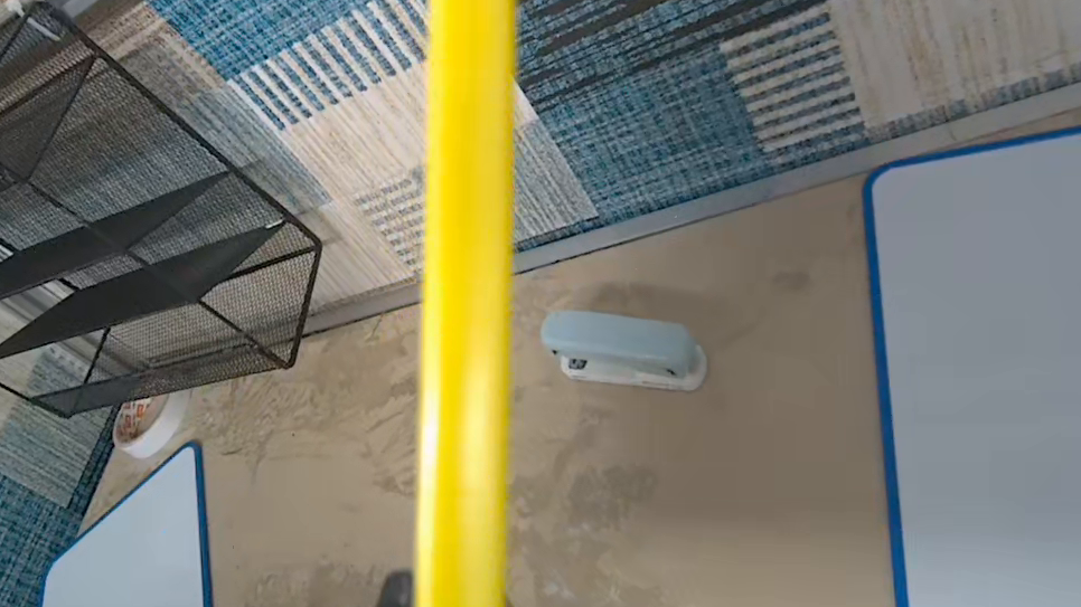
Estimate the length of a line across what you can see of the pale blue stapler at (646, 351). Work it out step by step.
Real size ≈ 10.7 cm
Endpoints: (541, 341), (705, 358)
Size in the image = sqrt((705 - 541)^2 + (358 - 341)^2) = 165 px
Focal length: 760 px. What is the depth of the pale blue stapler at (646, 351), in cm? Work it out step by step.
Distance = focal length * real size / size in the image = 760 * 10.7 / 165 = 49.3 cm
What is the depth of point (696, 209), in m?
0.60
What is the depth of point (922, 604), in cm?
36.0
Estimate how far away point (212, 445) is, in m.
0.77
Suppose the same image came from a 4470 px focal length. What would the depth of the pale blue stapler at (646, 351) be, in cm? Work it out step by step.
Distance = focal length * real size / size in the image = 4470 * 10.7 / 165 = 289.9 cm
